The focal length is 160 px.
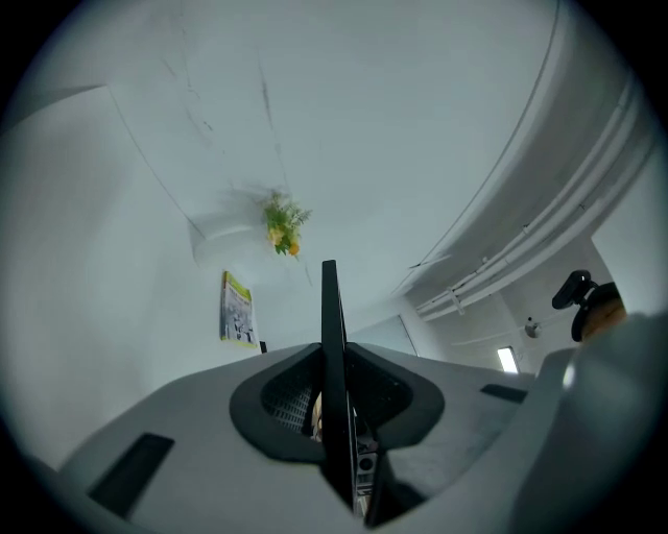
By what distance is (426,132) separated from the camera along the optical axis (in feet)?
1.214

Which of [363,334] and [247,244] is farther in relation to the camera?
[363,334]

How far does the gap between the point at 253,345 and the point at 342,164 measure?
71.4 centimetres

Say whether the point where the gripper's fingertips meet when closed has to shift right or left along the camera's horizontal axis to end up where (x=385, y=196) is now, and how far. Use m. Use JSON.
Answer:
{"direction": "right", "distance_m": 0.194}

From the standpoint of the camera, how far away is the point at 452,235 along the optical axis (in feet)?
3.905

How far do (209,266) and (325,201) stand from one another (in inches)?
16.70

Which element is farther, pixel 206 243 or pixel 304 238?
pixel 304 238

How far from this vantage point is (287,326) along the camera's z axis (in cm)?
173.0

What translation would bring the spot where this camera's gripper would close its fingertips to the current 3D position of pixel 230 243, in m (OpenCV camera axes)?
(-0.304, -0.125, 0.288)

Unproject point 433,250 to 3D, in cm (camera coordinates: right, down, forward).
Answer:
(93.9, -17.0, 135.3)

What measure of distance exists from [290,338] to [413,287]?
2.212 m

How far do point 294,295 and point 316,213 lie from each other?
2.276 ft

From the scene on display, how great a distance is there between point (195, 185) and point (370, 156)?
489 millimetres

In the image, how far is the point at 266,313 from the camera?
45.92 inches

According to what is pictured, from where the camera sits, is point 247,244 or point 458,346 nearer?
point 247,244

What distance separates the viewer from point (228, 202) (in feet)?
1.248

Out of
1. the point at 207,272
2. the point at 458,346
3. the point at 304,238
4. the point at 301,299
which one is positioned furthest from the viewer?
the point at 458,346

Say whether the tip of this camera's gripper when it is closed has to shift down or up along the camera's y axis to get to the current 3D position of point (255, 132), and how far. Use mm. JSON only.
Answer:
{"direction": "up", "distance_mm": 356}

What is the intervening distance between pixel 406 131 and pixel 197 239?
715 millimetres

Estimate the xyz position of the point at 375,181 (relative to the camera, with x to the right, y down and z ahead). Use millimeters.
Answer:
(141, -303, 502)

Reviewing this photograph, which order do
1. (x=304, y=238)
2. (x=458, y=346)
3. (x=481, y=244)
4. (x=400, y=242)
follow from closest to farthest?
(x=304, y=238)
(x=400, y=242)
(x=481, y=244)
(x=458, y=346)

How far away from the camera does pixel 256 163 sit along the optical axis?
325mm

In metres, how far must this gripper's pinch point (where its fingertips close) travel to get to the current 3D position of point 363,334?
2.564

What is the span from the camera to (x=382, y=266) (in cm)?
119.6

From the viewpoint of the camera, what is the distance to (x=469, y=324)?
2.242 m

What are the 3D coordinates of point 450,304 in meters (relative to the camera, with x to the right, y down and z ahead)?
(1.683, 0.517, 1.975)

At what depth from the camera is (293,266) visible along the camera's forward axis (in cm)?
77.4
